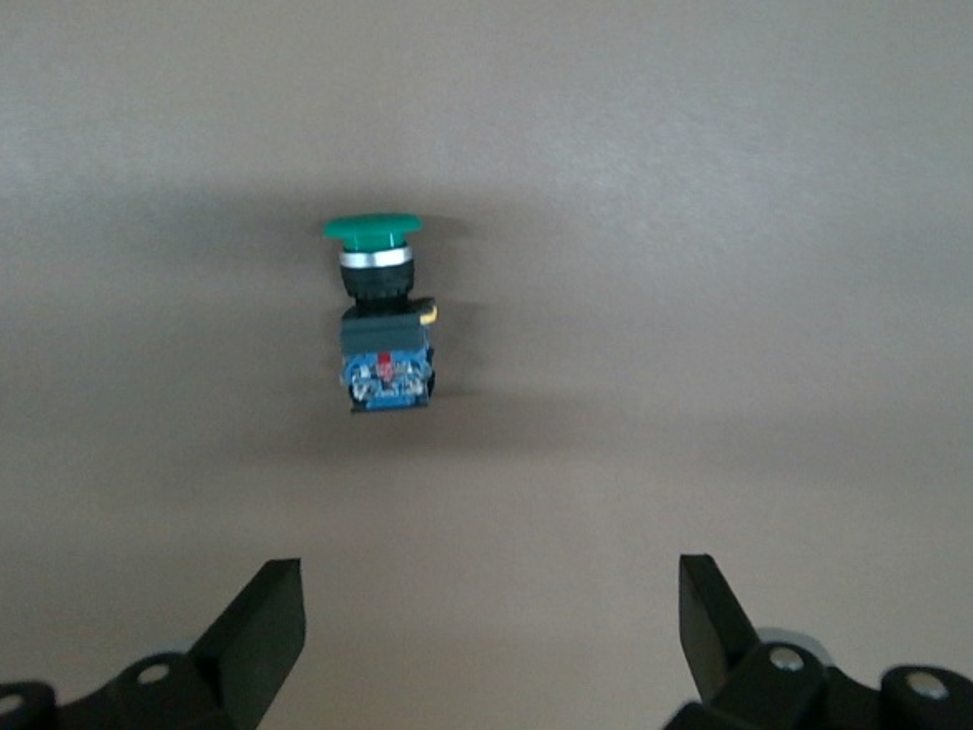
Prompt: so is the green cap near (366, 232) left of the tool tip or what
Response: Yes.

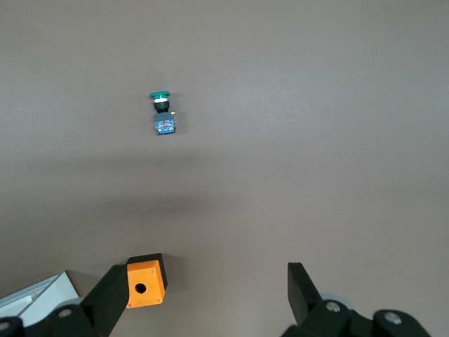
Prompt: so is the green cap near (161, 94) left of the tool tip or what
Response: Yes.

